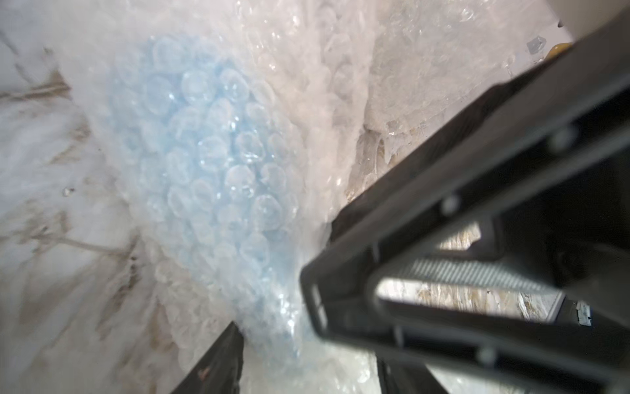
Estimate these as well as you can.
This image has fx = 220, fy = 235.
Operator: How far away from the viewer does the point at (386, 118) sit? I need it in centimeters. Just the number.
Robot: 17
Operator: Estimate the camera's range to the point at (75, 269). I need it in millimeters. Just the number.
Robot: 91
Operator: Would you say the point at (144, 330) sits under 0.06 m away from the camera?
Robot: No
